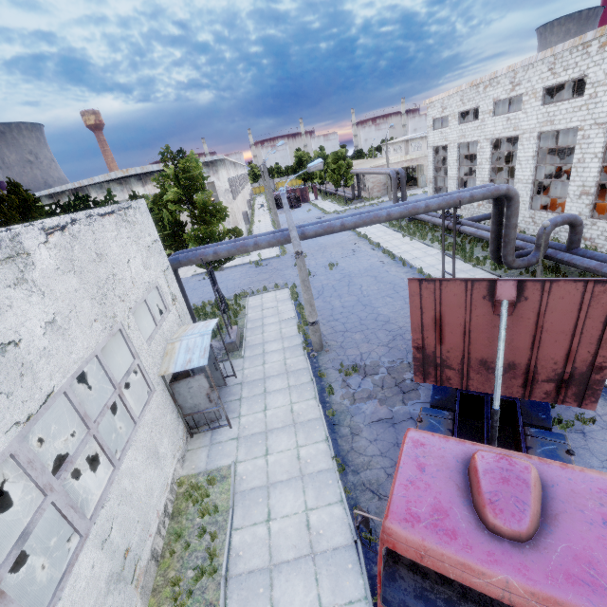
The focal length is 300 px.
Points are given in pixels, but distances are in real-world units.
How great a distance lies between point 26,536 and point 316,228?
12617mm

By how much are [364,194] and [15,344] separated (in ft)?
184

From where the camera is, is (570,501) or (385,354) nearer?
(570,501)

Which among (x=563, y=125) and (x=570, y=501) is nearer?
(x=570, y=501)

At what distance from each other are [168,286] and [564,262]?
19.3 m

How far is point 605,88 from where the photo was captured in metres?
16.0

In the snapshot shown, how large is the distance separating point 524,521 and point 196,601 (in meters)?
7.08

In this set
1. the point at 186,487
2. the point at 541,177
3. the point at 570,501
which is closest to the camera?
the point at 570,501

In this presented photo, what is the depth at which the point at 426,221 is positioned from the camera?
28719 mm

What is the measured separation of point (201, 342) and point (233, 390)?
3.41 meters

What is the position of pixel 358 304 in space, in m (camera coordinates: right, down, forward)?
(3.21, 0.08, 17.88)

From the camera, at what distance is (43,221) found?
11.5 metres

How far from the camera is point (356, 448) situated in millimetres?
9336

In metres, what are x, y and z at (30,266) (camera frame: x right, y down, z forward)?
(-5.14, -0.69, 5.72)

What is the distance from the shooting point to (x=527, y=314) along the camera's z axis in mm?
5078

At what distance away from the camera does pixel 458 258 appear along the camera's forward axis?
2122cm

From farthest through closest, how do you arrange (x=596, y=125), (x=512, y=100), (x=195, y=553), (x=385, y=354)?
(x=512, y=100)
(x=596, y=125)
(x=385, y=354)
(x=195, y=553)

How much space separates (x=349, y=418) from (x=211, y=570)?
5.49m

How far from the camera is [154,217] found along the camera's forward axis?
53.9ft

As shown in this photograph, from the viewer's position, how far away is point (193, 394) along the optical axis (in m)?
10.7

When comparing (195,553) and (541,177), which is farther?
(541,177)

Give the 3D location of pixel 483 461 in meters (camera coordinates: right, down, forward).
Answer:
(2.46, 2.16, 4.16)

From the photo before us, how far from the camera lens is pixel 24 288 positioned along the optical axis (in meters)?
5.46
